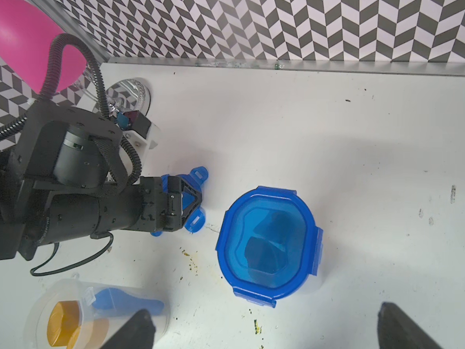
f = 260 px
How does the arm need to move the fingertips, in the gripper frame, to reach the gold cap located at (62, 327) in centimetres?
Answer: 20.5 to the left, 17.7 down, 11.8 forward
If I wanted my jaws lined up with the blue toothbrush located at (126, 302), how far would I slide sideways in centimetres?
Answer: 14.9 to the left
How far is the blue toothbrush located at (126, 302) beyond where the jaws currently end, along the gripper axis in centimetres? Number only.
Answer: 15.1
